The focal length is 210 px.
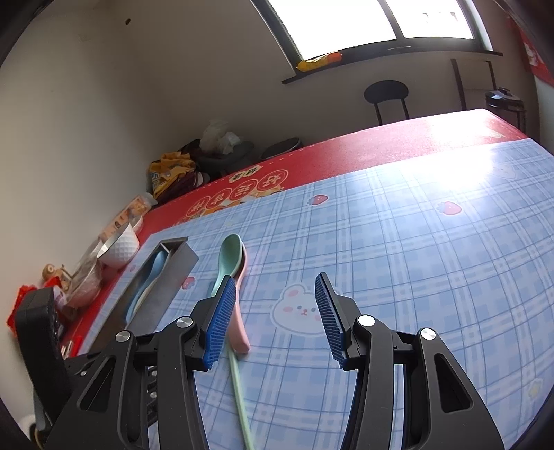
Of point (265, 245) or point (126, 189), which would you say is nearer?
point (265, 245)

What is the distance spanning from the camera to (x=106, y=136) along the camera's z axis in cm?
76.3

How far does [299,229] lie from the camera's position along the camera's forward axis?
26.9cm

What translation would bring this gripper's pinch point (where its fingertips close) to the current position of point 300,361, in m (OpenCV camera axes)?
(0.020, 0.064, 0.012)

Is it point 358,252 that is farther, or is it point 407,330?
point 358,252

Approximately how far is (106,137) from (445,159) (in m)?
1.283

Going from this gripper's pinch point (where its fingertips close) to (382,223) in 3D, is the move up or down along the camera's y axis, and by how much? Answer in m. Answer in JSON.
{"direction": "up", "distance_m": 0.044}

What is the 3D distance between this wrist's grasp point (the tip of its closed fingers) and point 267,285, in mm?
95

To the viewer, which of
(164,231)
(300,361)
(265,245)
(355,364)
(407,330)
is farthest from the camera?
(164,231)

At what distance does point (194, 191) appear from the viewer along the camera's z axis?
66.1 centimetres

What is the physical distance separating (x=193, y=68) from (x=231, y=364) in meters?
1.444

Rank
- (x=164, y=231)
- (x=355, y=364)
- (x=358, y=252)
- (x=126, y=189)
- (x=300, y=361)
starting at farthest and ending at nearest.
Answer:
(x=126, y=189) > (x=164, y=231) > (x=358, y=252) > (x=300, y=361) > (x=355, y=364)

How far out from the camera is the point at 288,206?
12.67 inches

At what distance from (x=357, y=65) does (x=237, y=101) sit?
0.714 metres

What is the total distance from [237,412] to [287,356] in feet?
0.215

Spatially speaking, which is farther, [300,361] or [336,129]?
[336,129]

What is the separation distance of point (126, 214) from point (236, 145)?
0.659 meters

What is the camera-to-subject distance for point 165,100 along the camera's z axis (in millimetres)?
1117

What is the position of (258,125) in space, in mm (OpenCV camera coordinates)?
(-84, -615, 1158)

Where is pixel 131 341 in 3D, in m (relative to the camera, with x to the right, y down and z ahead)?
(-0.055, 0.043, 0.061)

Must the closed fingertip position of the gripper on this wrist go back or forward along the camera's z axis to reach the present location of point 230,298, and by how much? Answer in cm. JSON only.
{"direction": "back", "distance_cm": 2.1}

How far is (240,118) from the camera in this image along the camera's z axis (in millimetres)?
1144

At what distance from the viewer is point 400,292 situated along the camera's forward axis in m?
0.145

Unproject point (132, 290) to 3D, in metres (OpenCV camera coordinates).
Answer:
(-0.232, 0.101, 0.289)

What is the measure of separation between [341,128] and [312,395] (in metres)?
1.219

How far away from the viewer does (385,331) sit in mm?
67

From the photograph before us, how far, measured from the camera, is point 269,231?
0.972 ft
